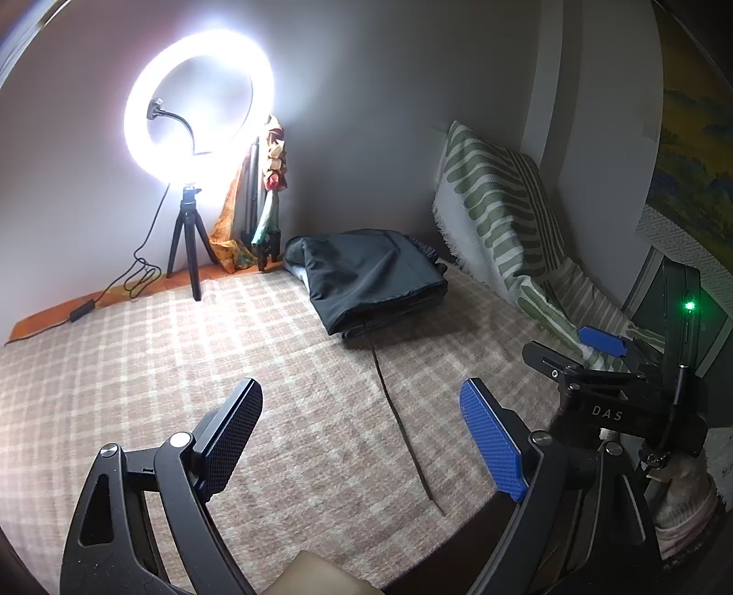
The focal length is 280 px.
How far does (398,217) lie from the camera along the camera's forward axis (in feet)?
2.547

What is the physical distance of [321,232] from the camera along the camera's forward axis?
2.191 ft

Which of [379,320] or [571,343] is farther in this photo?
[571,343]

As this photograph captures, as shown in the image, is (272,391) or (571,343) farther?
(571,343)

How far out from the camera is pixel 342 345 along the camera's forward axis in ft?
1.353

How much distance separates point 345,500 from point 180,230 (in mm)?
480

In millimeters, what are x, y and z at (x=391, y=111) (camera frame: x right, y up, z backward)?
(71, 466, -567)

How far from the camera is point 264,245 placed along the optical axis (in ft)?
1.666

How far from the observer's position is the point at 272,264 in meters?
0.569

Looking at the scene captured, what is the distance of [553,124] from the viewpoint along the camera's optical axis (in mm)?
782

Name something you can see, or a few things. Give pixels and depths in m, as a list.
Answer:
- thin dark drawstring (396, 413): 0.327 m
- green striped cushion (503, 220): 0.646 m
- checked bed cover (138, 365): 0.288 m
- small tripod (192, 256): 0.410 m

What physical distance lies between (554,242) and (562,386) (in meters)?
0.969

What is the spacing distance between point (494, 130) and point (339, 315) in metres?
0.894

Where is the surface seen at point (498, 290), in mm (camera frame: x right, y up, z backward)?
(361, 34, -691)

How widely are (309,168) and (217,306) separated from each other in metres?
0.348

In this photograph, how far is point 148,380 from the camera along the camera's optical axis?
277mm

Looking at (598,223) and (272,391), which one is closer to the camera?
(272,391)

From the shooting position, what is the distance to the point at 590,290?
0.766m
